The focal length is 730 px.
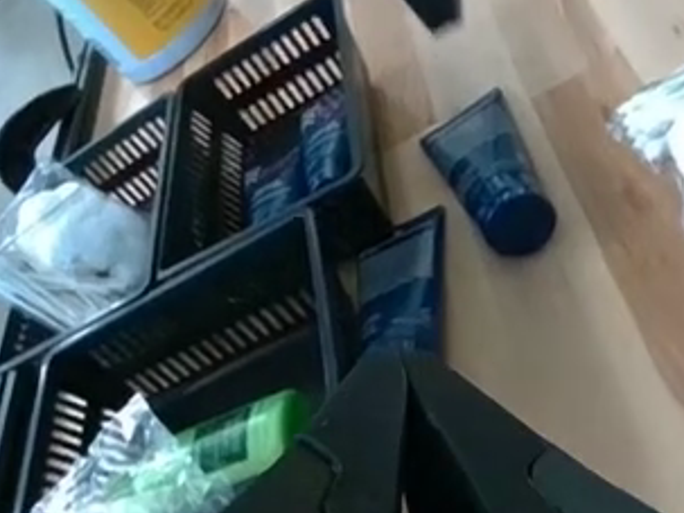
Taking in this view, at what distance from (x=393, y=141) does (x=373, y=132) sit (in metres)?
0.01

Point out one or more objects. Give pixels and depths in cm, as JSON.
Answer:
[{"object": "navy packet", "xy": [396, 285], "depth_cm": 30.2}, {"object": "navy tube", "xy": [486, 177], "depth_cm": 29.5}]

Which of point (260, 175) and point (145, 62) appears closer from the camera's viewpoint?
point (260, 175)

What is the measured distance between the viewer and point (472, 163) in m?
0.31

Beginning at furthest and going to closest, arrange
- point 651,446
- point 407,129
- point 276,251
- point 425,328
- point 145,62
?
point 145,62
point 407,129
point 276,251
point 425,328
point 651,446

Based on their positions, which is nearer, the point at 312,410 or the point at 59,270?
the point at 312,410

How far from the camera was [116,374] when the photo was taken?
352mm

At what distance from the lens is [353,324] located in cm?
28.7

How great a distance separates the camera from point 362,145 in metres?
0.31

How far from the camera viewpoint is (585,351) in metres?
0.26

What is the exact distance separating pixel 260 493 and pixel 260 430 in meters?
0.23

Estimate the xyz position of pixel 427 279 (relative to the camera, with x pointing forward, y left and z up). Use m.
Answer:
(0.297, -0.034, -0.009)

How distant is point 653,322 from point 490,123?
0.12m

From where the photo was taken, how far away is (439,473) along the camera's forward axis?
0.256 ft

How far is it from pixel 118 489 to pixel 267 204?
173 mm

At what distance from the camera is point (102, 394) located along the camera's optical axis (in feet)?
1.16

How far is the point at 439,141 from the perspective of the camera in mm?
346

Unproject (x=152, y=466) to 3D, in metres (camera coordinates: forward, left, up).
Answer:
(0.248, 0.065, -0.072)
